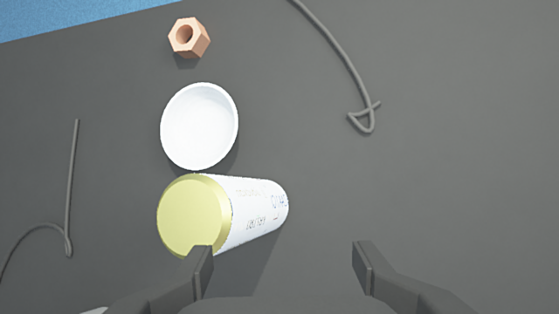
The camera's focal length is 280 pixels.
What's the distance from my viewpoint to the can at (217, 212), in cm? about 16.5 centimetres
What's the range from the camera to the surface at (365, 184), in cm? about 27.1 centimetres
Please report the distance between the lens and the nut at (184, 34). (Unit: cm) about 34.3 centimetres
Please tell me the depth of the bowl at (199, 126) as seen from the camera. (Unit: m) about 0.327 metres
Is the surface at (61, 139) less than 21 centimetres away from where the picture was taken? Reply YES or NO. NO
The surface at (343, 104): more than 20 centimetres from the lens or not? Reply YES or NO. YES
